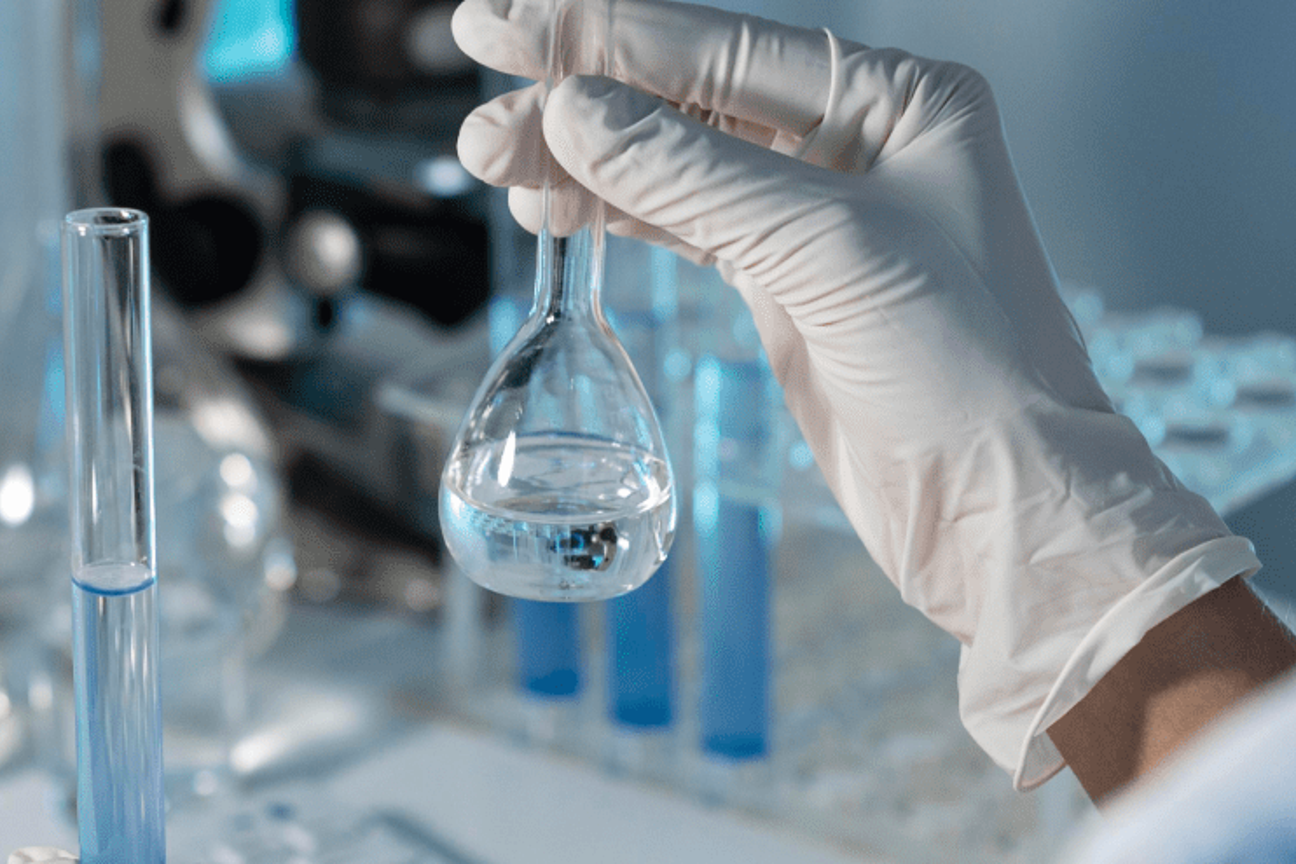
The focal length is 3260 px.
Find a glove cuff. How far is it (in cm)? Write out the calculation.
Position in the image: (1097, 658)
Edges: (984, 751), (1240, 536)
Span in pixels = √((1240 − 984)² + (751 − 536)²) = 334 px
Physical span ≈ 7.7 cm
Depth = focal length × physical span ÷ span in pixels = 3260 × 7.7 ÷ 334 = 75.2 cm
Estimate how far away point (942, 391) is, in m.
0.756
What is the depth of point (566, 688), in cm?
111.1
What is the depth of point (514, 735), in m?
1.118
